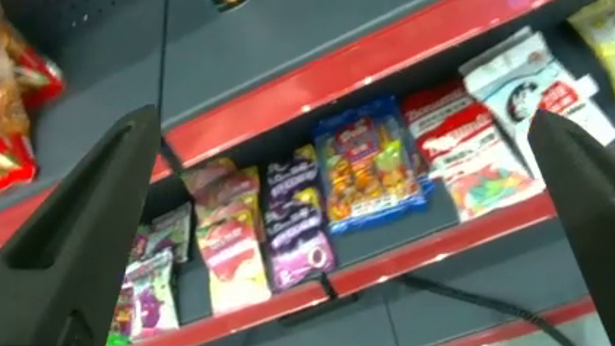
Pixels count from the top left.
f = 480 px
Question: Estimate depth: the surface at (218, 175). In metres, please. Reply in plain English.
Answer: Close to 0.98 m.

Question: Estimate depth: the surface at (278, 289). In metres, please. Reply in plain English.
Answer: Close to 0.81 m.

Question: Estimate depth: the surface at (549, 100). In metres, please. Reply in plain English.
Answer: Close to 0.72 m.

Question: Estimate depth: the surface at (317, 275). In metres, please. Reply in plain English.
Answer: Close to 0.78 m.

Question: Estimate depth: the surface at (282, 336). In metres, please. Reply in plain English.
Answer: Close to 1.19 m.

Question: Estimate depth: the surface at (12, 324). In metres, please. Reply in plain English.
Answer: Close to 0.07 m.

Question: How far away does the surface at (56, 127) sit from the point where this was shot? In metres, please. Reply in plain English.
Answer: The camera is 0.58 m from the surface at (56, 127).

